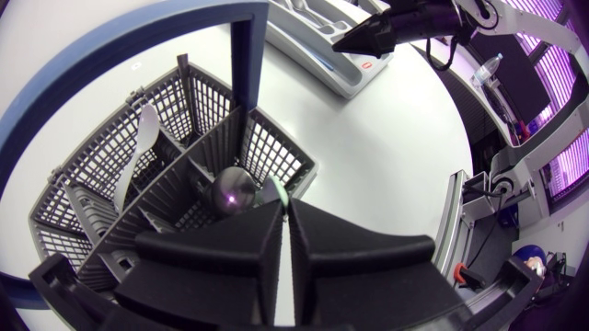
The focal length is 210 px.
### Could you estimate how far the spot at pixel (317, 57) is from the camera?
39.5 centimetres

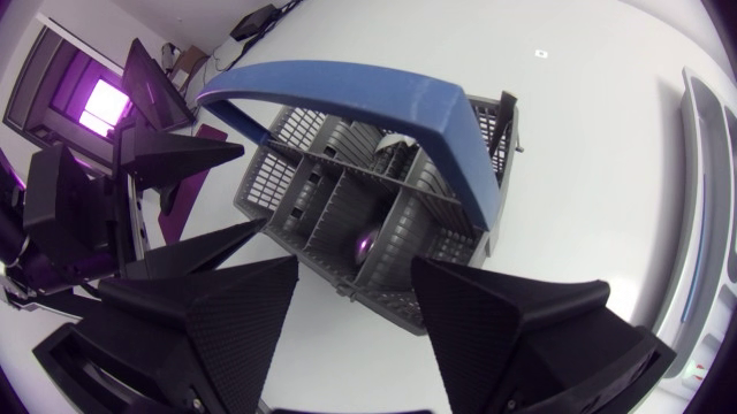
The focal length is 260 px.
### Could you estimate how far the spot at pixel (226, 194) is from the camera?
47.5 centimetres

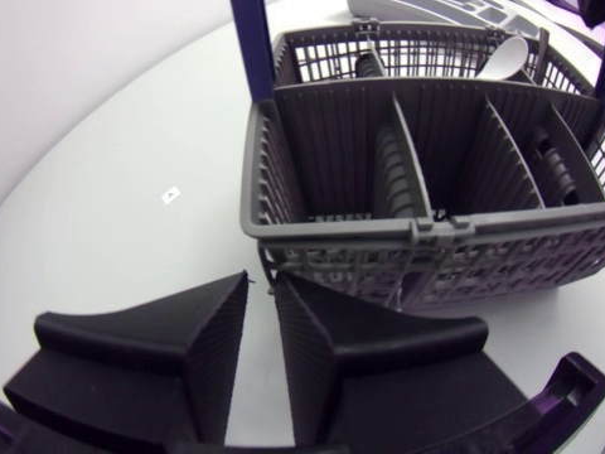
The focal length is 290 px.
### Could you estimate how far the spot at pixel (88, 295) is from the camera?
21.2 centimetres

